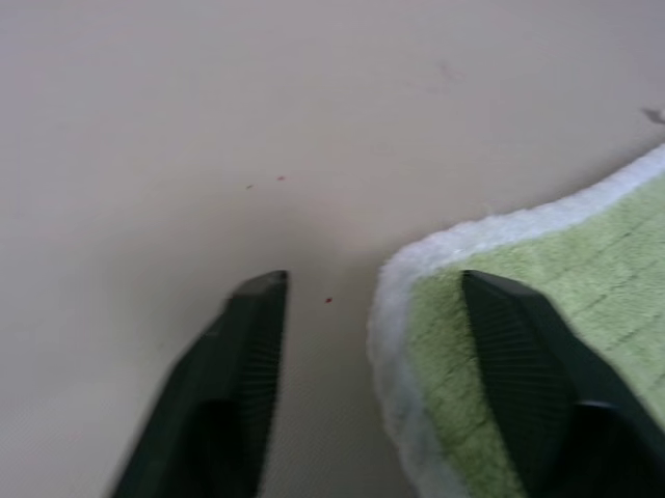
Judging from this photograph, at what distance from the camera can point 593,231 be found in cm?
11.9

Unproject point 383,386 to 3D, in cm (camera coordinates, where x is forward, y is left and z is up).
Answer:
(9.5, -1.2, -3.1)

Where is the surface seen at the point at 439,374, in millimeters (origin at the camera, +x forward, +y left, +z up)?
(94, -24, -28)

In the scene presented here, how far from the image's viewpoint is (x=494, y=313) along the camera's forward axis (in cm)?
8.2

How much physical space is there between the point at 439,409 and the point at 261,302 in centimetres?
4.6

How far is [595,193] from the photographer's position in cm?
12.9

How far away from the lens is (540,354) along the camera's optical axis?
0.07m

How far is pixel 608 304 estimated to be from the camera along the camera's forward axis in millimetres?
110

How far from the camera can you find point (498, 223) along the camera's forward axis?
118 millimetres

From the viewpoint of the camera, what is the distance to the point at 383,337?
0.326 feet

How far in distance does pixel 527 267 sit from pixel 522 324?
45mm

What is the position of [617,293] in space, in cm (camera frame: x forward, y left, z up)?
(11.2, -7.9, -1.1)

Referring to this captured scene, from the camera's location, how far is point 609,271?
114mm

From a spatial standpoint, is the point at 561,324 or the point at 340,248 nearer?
the point at 561,324

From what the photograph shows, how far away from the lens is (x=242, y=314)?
0.07 meters

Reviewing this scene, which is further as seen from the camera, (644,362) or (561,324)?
(644,362)

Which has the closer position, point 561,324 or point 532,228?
point 561,324

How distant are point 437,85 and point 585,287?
9.3 cm

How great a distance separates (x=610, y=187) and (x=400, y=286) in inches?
3.25
